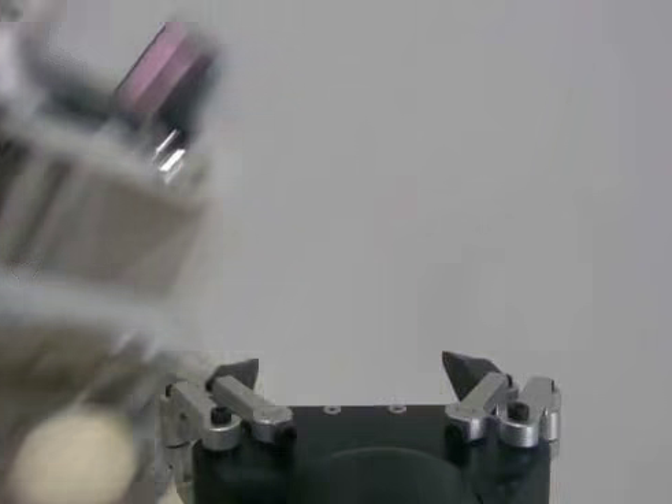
- Give the depth of the point at (634, 165) relative to the camera.
- about 45.7 cm
- i need the depth for the point at (464, 99)
- about 60.7 cm
- how far between the point at (634, 165) and the point at (632, 212)
- about 5.1 cm
- Straight-line distance, the point at (464, 99) to the point at (612, 460)?
- about 45.0 cm
- From the point at (334, 110), how far is the point at (561, 217)?
- about 42.1 cm
- distance from camera to the point at (539, 185)?
- about 51.2 cm
